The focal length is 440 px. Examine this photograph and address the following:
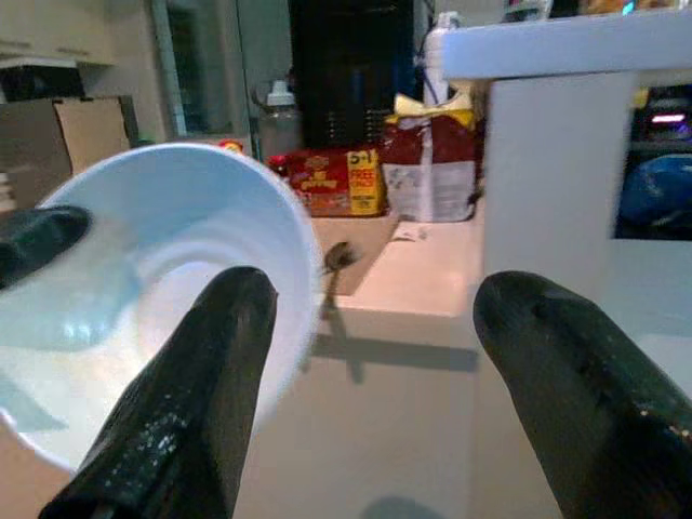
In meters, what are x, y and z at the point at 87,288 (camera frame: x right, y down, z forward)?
(-0.147, 0.020, 0.248)

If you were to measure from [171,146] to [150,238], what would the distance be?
0.058 metres

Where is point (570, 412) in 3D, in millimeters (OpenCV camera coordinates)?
(35, 25, 68)

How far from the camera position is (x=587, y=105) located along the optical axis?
294 mm

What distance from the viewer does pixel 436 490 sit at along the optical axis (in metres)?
0.453

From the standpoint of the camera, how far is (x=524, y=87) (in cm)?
30.4

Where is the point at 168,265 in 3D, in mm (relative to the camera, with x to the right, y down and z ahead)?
(-105, 7, 260)

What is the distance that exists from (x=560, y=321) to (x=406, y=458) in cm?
43.0

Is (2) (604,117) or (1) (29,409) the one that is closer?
(1) (29,409)

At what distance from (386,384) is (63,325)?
288 mm

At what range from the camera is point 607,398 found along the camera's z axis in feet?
0.200

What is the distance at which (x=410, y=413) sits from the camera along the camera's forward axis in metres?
0.433

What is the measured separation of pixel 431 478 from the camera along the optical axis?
1.477ft

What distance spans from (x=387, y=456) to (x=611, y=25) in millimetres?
422

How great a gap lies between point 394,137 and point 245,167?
19.98 inches

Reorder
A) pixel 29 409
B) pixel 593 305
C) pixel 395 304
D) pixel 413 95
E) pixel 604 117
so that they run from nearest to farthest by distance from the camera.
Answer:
pixel 593 305
pixel 29 409
pixel 604 117
pixel 395 304
pixel 413 95

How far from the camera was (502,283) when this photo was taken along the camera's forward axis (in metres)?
0.097

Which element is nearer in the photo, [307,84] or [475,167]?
[475,167]

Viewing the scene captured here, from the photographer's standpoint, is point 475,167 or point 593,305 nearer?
point 593,305

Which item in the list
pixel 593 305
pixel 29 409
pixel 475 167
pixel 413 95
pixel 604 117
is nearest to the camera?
pixel 593 305

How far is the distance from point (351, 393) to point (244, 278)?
383 mm

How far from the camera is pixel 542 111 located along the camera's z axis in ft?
0.999

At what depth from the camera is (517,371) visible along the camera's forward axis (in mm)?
87
